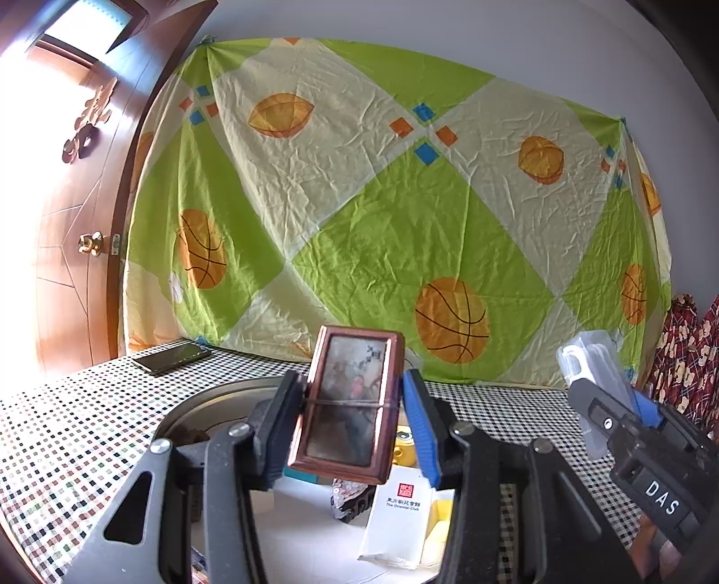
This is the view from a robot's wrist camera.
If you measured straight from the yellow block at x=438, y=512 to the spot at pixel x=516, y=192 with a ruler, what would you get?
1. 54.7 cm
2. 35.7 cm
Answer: 1
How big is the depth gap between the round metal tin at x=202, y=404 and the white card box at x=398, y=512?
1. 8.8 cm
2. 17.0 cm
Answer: 1
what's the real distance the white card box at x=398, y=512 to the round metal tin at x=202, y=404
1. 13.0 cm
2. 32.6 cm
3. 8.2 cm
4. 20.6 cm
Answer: 4
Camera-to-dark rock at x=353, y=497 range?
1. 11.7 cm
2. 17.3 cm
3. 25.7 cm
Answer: 2
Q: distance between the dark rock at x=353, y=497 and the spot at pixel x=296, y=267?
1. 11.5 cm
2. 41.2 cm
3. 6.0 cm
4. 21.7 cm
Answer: 2
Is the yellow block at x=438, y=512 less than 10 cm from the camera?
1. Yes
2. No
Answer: 2
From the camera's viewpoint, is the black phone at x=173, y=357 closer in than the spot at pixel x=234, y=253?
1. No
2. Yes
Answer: 2
